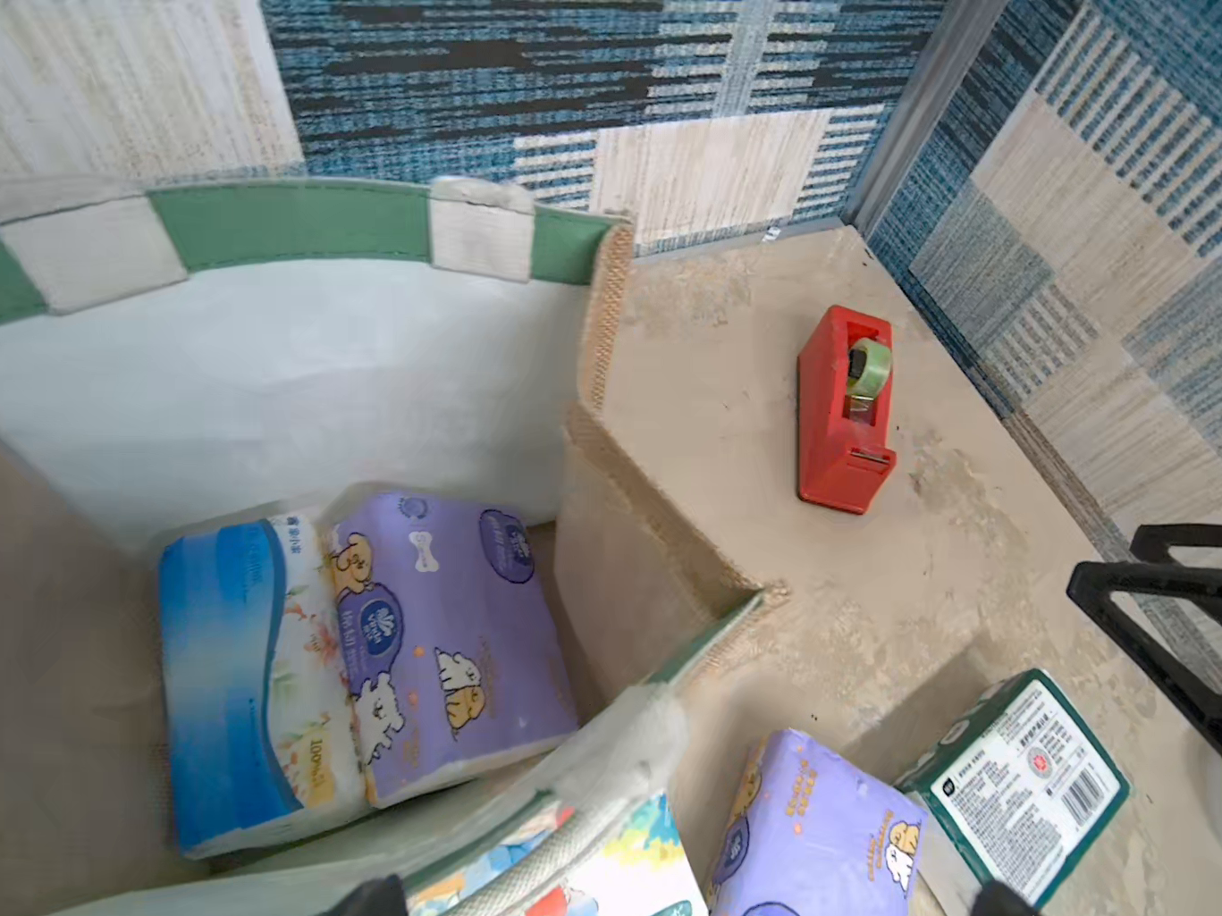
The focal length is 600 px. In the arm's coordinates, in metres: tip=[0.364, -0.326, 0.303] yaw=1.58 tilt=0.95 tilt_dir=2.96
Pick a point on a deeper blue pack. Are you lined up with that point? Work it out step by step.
Deeper blue pack: pixel (234, 687)
Spot straight below the gripper: (566, 844)
Offset right in the picture ≈ -0.154 m
Offset up in the picture ≈ 0.060 m
Picture right, in the arm's axes = (cos(yaw), sin(yaw)) = (cos(1.58), sin(1.58)) = (-0.009, 1.000)
Picture up, in the arm's axes = (-sin(yaw), cos(yaw)) = (-1.000, -0.009)
Move = offset right × picture right + offset up × picture up = -0.154 × (-0.009, 1.000) + 0.060 × (-1.000, -0.009) = (-0.059, -0.155) m
Target = tip + move = (0.364, -0.326) + (-0.059, -0.155) = (0.305, -0.481) m
Length of the move = √((-0.059)² + (-0.155)²) = 0.166 m
Lined up (within 0.02 m)? 0.166 ≥ 0.02, so no
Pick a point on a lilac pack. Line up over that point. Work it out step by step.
Lilac pack: pixel (446, 631)
Spot straight below the gripper: (566, 844)
Offset right in the picture ≈ -0.069 m
Offset up in the picture ≈ 0.087 m
Picture right, in the arm's axes = (cos(yaw), sin(yaw)) = (cos(1.58), sin(1.58)) = (-0.009, 1.000)
Picture up, in the arm's axes = (-sin(yaw), cos(yaw)) = (-1.000, -0.009)
Move = offset right × picture right + offset up × picture up = -0.069 × (-0.009, 1.000) + 0.087 × (-1.000, -0.009) = (-0.086, -0.070) m
Target = tip + move = (0.364, -0.326) + (-0.086, -0.070) = (0.278, -0.396) m
Length of the move = √((-0.086)² + (-0.070)²) = 0.111 m
Lined up before the move (within 0.02 m)? 0.111 ≥ 0.02, so no
